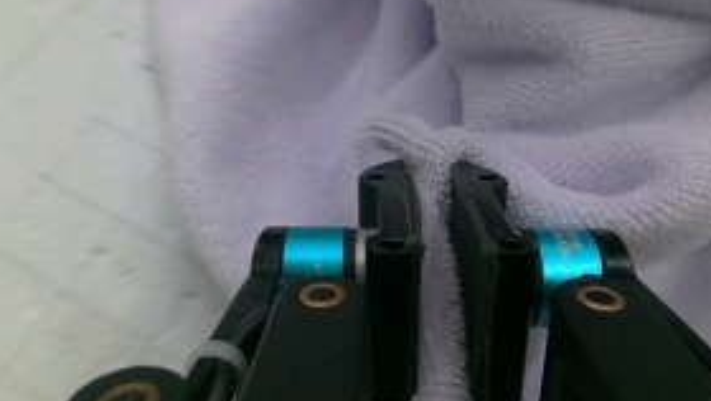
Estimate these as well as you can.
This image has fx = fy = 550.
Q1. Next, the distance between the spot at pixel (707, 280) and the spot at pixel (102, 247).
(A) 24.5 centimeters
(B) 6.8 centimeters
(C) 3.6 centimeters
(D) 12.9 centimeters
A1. (D)

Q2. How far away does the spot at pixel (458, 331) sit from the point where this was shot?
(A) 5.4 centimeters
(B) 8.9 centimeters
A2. (B)

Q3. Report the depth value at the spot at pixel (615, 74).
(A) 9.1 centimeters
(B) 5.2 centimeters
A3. (A)

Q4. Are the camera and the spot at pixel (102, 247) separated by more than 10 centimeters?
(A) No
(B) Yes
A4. (B)

